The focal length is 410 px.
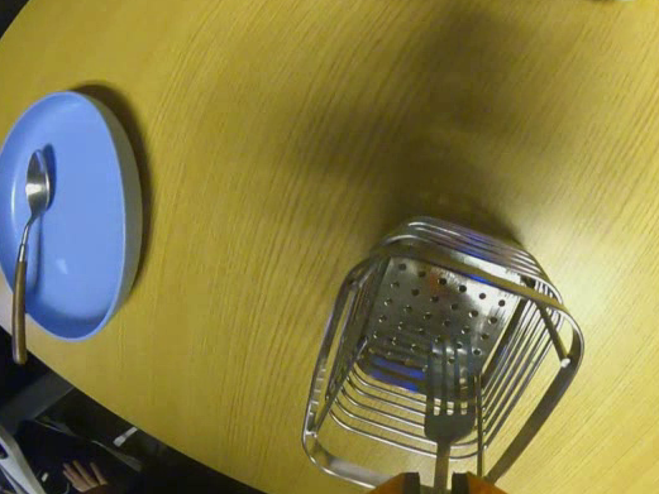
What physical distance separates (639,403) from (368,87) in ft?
0.884

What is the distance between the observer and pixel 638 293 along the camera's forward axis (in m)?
0.176

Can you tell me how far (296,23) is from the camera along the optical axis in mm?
215

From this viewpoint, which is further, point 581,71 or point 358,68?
point 358,68

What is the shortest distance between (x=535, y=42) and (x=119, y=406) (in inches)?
18.46

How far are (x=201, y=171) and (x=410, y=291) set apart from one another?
0.156 m

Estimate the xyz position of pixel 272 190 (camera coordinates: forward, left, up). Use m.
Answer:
(0.240, 0.034, 0.038)

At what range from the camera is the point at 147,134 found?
0.265 metres

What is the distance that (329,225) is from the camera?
0.761 ft

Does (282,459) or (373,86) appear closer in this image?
(373,86)

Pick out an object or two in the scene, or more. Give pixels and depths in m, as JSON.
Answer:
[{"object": "wooden table", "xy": [330, 77], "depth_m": 0.215}]

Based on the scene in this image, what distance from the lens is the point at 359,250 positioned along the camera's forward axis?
0.751 ft

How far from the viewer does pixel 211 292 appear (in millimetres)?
272

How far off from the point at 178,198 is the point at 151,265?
2.44 inches

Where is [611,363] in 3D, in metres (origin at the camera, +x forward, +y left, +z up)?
(0.188, -0.159, -0.073)

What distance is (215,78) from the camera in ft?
0.784

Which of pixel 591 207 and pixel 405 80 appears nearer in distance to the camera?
pixel 591 207

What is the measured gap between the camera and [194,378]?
0.983 feet
